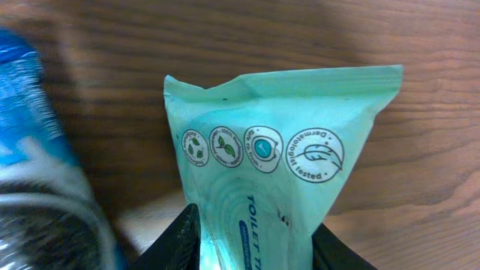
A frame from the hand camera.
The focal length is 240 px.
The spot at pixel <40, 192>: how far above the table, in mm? 29 millimeters.
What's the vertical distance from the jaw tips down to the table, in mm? 26 millimeters.
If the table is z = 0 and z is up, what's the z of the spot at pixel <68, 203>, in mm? 27 millimeters.
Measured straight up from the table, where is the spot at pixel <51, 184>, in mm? 28 millimeters.
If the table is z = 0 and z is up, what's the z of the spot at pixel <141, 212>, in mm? 0 millimeters.
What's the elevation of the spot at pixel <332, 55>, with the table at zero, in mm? 0 millimeters.
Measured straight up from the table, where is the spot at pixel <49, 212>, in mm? 29 millimeters.
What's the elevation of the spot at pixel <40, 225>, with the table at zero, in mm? 30 millimeters.
